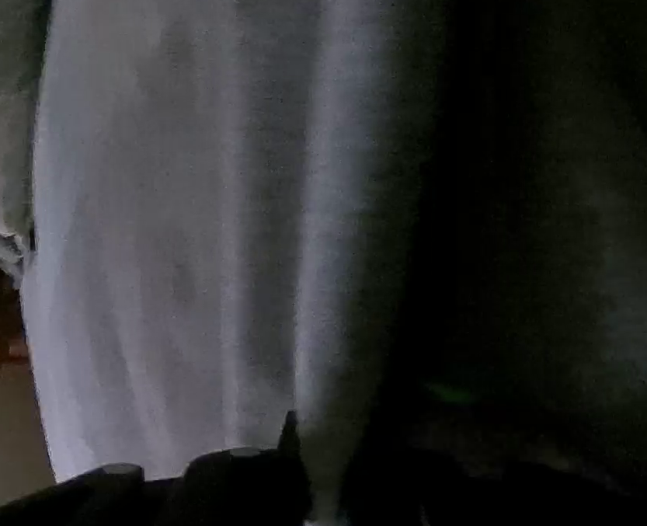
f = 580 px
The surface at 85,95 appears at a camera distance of 37.7cm.
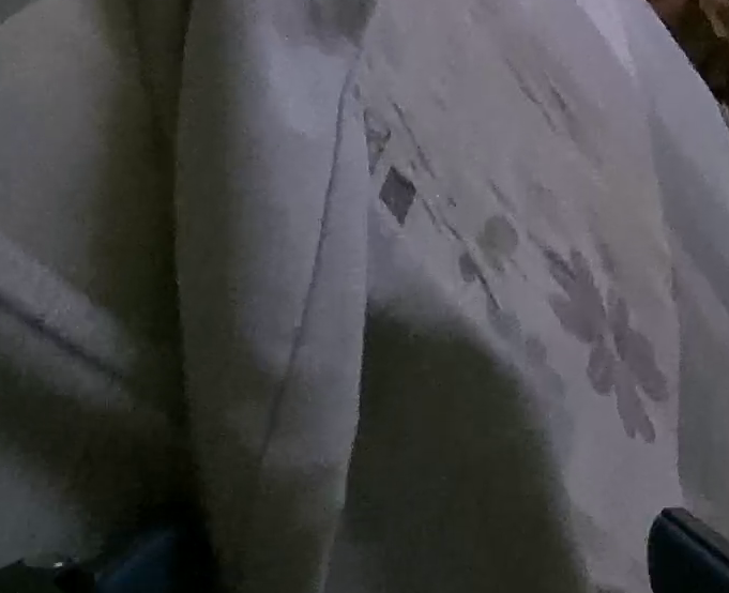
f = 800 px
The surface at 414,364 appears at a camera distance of 19.1cm.
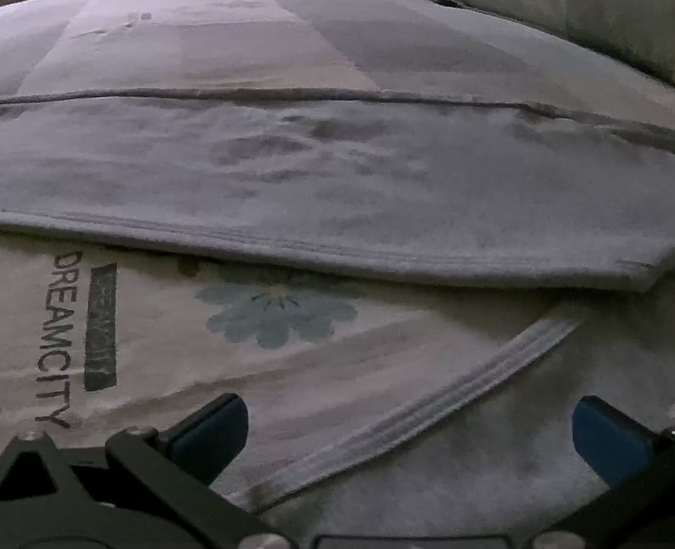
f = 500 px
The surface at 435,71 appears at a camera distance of 48.6cm.
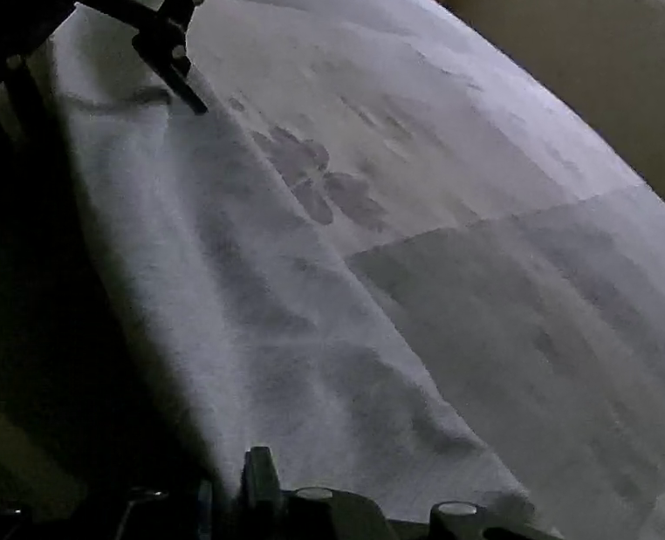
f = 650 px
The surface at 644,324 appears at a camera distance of 60.8cm.
